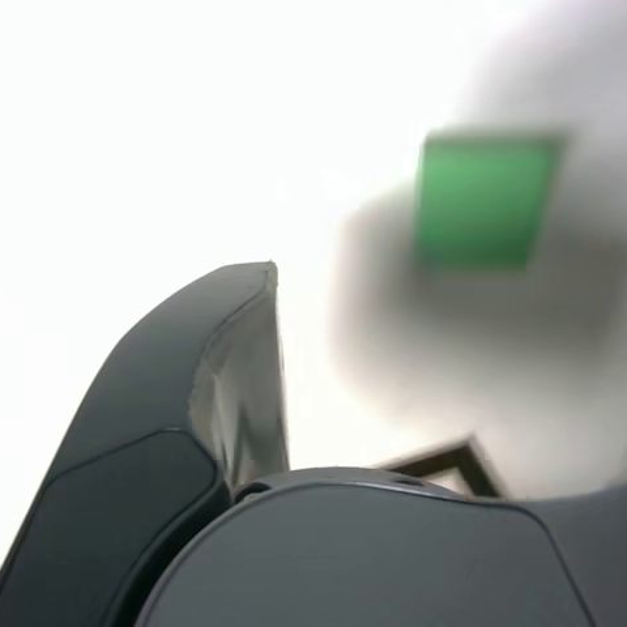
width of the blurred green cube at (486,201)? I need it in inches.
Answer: 1.9 in
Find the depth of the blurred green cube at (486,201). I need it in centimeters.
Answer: 20.4 cm
